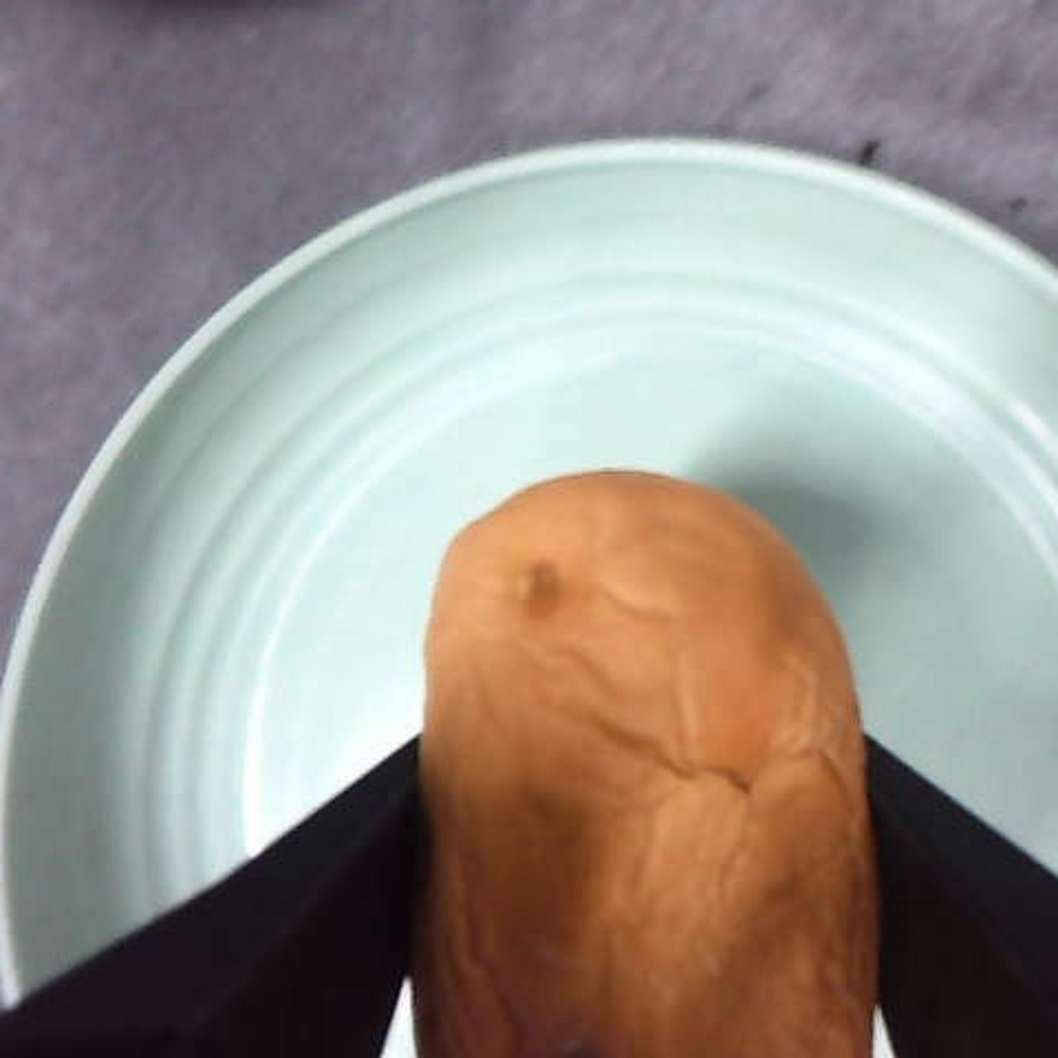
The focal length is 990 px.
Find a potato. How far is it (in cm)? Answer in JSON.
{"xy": [653, 871], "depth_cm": 8.6}
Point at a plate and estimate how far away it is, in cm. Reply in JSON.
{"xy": [1041, 549], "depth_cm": 16.3}
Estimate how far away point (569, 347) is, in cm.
17.6
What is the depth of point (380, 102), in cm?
19.6
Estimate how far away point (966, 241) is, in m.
0.16
